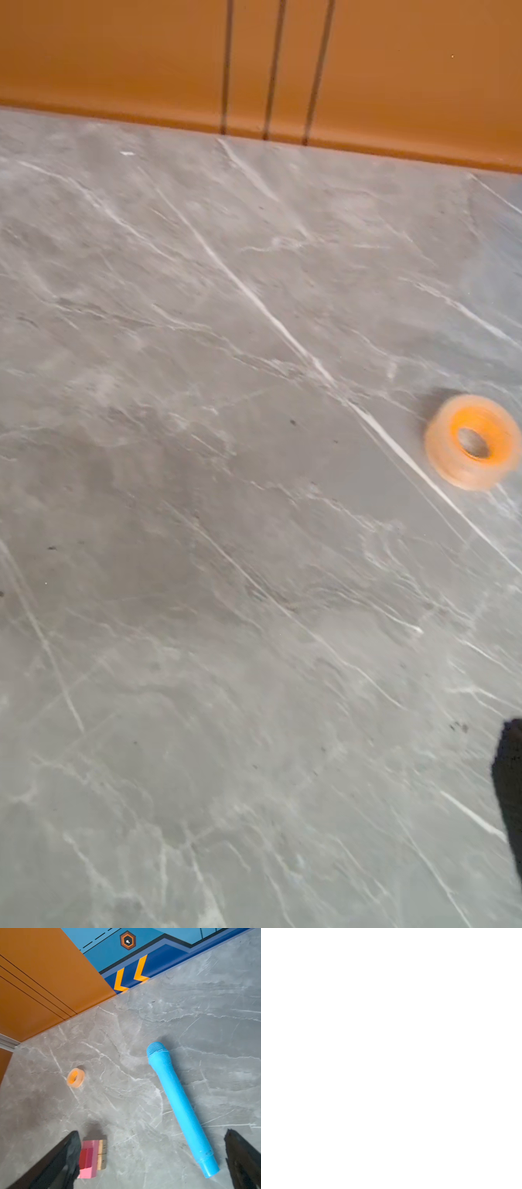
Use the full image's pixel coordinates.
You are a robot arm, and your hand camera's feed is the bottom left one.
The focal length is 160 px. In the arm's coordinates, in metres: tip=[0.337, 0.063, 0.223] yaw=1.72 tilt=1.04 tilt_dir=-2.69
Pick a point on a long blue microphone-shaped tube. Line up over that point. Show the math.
Long blue microphone-shaped tube: at (178, 1104)
Going straight down, the gripper lands at: (207, 1138)
Gap right in the picture ≈ -0.037 m
Gap up in the picture ≈ 0.048 m
Picture right, in the arm's axes = (cos(yaw), sin(yaw)) = (cos(1.72), sin(1.72)) = (-0.149, 0.989)
Picture up, in the arm's axes = (-sin(yaw), cos(yaw)) = (-0.989, -0.149)
Move = gap right × picture right + gap up × picture up = -0.037 × (-0.149, 0.989) + 0.048 × (-0.989, -0.149) = (-0.042, -0.044) m
Target = tip + move = (0.337, 0.063) + (-0.042, -0.044) = (0.295, 0.019) m
Distance to move = √((-0.042)² + (-0.044)²) = 0.061 m
Lined up to begin with (within 0.02 m)? 0.061 ≥ 0.02, so no
